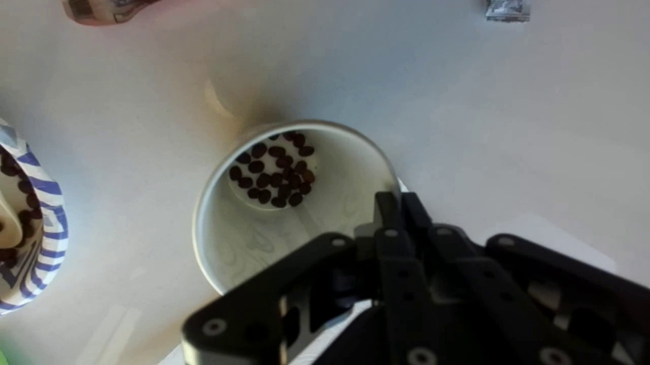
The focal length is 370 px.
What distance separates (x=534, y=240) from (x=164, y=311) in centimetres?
30.5

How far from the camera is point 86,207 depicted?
0.833 feet

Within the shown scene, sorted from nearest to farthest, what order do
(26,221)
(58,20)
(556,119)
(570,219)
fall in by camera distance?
(58,20) → (26,221) → (556,119) → (570,219)

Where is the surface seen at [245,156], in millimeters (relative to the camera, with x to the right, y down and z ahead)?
(-56, -18, 250)

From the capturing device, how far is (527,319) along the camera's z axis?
0.079 metres

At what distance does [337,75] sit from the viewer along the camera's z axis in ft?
0.811

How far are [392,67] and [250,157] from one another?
0.372 feet

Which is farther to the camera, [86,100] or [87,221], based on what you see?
[87,221]

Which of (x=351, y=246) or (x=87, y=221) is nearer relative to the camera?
(x=351, y=246)

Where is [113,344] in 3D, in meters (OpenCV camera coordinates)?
(-0.168, 0.126, 0.292)

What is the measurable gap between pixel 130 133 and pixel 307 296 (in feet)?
0.642

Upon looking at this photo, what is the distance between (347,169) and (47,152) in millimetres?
192

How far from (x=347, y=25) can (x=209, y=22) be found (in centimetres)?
8.5

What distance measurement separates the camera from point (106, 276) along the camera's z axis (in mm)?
272

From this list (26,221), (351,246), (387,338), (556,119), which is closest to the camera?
(387,338)

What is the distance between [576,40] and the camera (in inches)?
10.27

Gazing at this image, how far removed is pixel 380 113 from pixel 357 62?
0.124ft

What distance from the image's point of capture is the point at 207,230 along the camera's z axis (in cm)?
17.5

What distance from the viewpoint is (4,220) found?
9.52 inches

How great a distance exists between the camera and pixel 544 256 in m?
0.114

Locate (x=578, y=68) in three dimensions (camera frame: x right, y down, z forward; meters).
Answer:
(0.180, -0.083, 0.268)

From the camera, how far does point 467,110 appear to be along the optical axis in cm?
26.8

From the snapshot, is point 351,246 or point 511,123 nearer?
point 351,246
